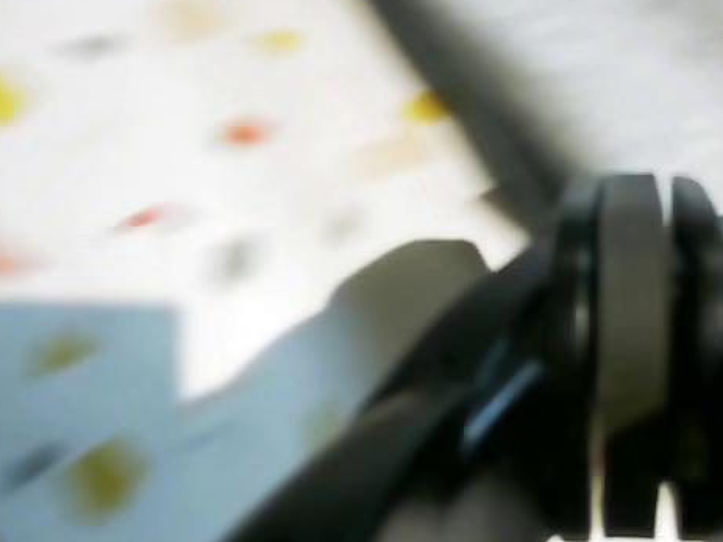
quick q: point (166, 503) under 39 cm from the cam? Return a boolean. True
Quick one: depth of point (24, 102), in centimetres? Roughly 17.5 cm.
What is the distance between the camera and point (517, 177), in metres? Around 0.173 m.
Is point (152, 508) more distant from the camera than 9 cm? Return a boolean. True
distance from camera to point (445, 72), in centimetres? 17.8 cm or so.
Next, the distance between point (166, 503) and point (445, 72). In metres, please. About 0.096 m, straight-line.
